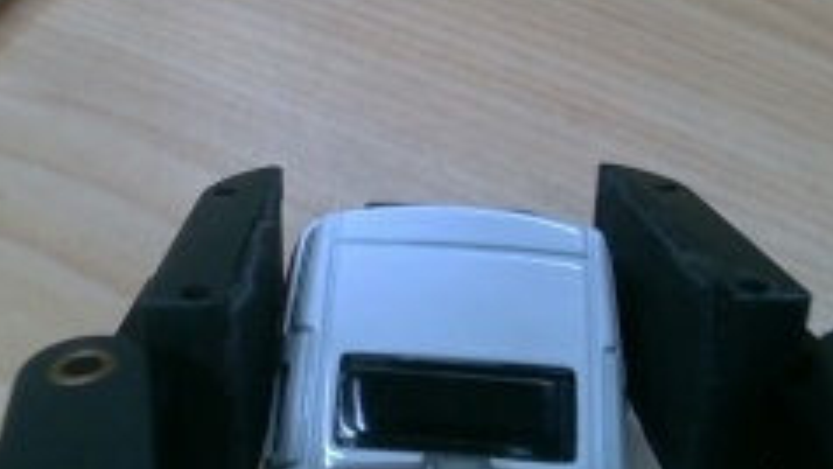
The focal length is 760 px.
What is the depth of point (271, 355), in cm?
8.0
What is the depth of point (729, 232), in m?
0.076
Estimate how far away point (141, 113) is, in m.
0.135
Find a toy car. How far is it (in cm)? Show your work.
Pixel: (449, 411)
Edge pixels: (278, 399), (621, 399)
Span in the image = 621 - 278 = 343 px
Actual span ≈ 3.1 cm
Depth = focal length × actual span / span in the image = 760 × 3.1 / 343 = 6.9 cm
